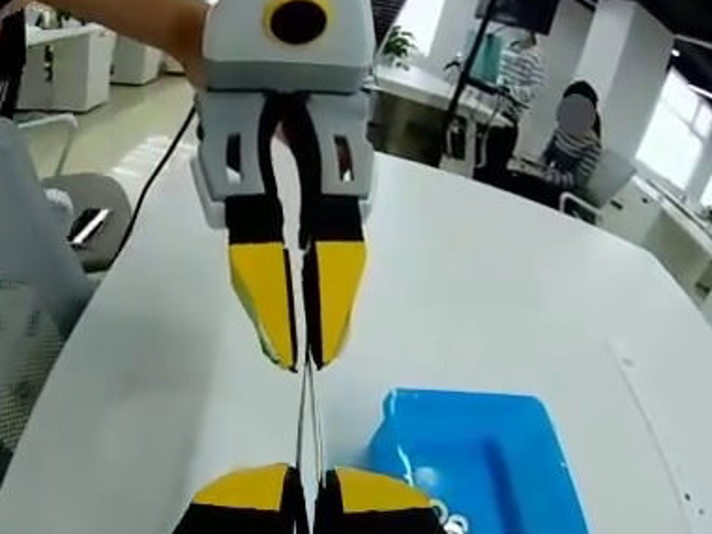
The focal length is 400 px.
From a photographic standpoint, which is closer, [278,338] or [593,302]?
[278,338]

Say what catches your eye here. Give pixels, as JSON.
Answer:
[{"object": "tweezers", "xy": [308, 396]}]

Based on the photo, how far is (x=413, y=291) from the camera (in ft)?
1.31

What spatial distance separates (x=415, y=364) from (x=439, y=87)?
8.143 feet

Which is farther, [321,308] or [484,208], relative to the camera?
[484,208]

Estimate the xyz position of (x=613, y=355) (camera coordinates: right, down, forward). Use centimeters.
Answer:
(33.7, 10.7, 42.5)

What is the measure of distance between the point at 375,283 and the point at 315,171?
235 millimetres

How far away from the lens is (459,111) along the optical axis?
2081mm

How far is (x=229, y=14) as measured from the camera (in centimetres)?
13.2

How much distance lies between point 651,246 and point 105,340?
3359mm

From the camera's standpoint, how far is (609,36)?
3.06m

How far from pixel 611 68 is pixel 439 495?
177.20 inches

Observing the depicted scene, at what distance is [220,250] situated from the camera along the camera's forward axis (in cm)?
36.0

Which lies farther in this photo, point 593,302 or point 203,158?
point 593,302

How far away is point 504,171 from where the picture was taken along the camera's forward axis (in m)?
2.17

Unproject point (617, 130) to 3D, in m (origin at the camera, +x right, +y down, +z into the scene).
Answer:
(2.859, -1.499, 3.424)

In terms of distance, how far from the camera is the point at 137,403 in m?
0.21

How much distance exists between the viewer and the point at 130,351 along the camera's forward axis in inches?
9.37
